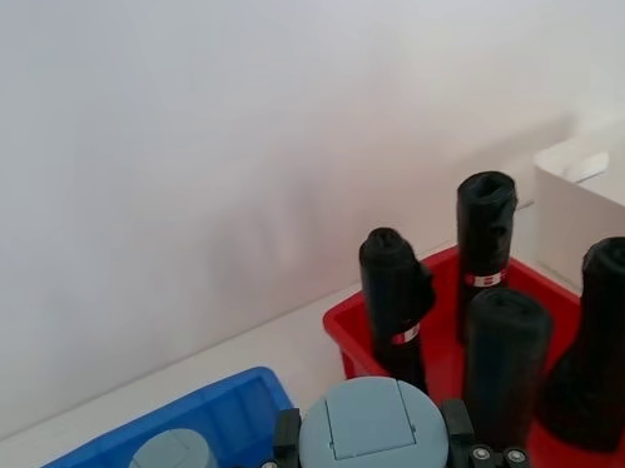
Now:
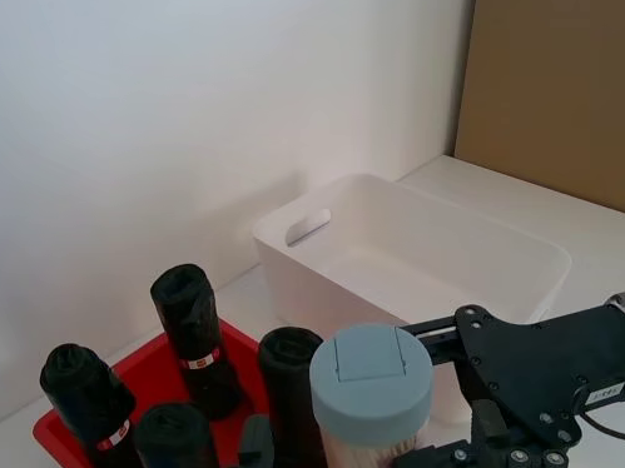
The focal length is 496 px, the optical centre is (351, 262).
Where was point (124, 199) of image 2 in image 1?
[411, 116]
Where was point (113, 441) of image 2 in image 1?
[406, 337]
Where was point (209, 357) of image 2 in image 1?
[497, 276]
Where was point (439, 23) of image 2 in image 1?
out of view
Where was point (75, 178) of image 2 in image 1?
[376, 87]
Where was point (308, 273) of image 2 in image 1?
[606, 206]
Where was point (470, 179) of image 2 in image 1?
out of view
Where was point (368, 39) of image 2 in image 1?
out of view
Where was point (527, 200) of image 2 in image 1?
out of view
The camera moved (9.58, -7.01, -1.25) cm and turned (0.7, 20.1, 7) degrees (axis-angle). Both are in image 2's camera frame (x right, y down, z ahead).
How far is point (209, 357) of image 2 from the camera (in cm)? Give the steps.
Same point in image 1: (497, 276)
Lens distortion: small
Without the rotation = (497, 276) rotated by (-0.7, -20.1, -7) degrees = (320, 275)
Disparity in x = 320 - 209 = 111 px
Pixels from centre = 320 - 351 = -31 px
Depth = (focal length × move right - pixels from centre × move ahead) / disparity = (496 × 9.58 - (-31) × (-1.25)) / 111 = (4751.68 - 38.75) / 111 = 4712.93 / 111 = 42.5 cm
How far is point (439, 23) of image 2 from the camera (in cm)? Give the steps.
Same point in image 1: out of view, so can't triangulate
Depth by eye ≈ 78.4 cm
